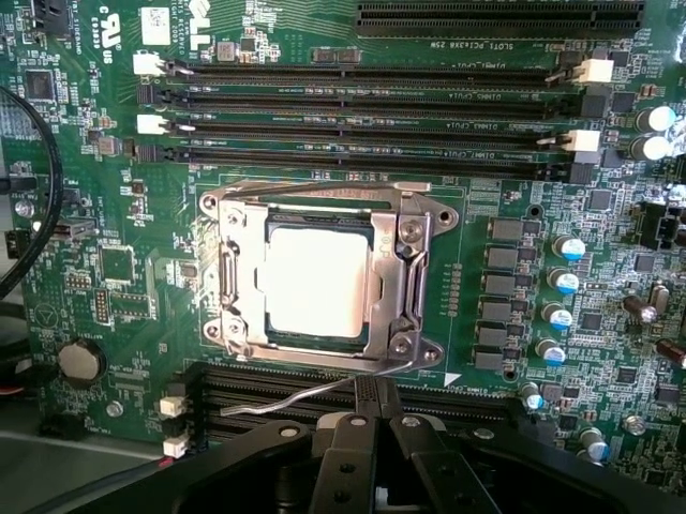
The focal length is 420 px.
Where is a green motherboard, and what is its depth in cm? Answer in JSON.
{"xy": [108, 193], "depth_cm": 17.8}
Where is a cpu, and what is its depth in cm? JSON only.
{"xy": [316, 283], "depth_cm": 16.5}
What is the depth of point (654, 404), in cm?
16.4
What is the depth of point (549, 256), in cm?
15.7
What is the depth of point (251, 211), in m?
0.164
